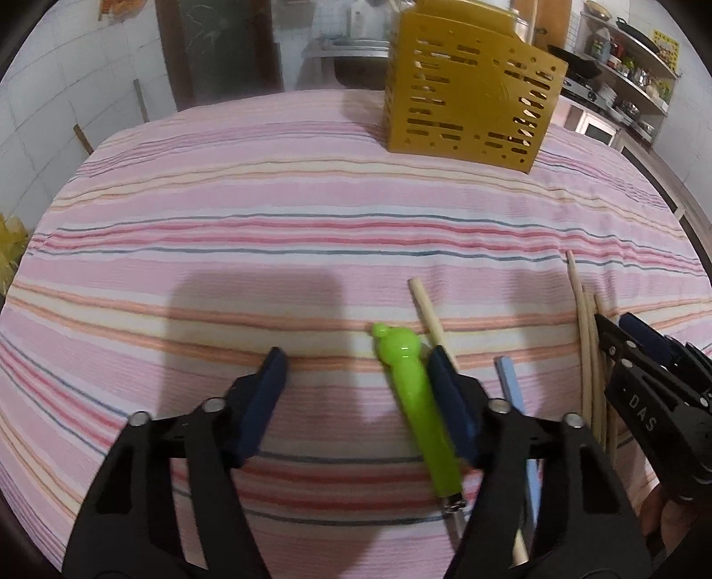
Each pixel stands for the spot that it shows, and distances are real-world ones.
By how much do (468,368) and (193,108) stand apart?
18.40 inches

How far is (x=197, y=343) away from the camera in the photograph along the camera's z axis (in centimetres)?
12.1

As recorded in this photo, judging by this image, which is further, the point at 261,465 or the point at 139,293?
the point at 139,293

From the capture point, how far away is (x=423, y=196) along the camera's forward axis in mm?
185

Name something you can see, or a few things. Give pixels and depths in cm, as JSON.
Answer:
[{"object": "yellow slotted utensil holder", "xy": [471, 84], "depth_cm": 16.4}, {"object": "single chopstick", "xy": [426, 316], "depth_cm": 13.4}, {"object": "green-handled utensil", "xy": [413, 392], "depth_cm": 10.5}, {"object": "light blue handle", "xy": [511, 382], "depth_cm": 11.1}]

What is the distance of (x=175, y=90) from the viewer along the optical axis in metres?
1.015

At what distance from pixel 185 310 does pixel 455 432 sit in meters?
0.142

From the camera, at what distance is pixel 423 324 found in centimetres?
13.2

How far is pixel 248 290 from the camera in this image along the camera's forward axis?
0.456 ft

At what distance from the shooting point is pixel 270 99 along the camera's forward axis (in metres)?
0.298

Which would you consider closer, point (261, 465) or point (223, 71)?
point (261, 465)

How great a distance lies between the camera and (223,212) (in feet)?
0.564

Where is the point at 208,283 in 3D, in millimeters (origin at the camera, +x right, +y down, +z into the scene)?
(-83, 0, 140)

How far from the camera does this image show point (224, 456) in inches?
2.25

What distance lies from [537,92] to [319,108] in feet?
0.773

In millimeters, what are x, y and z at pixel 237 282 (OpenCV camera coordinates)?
(-65, -1, 141)

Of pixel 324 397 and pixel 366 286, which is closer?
pixel 324 397

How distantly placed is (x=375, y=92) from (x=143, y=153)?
317mm
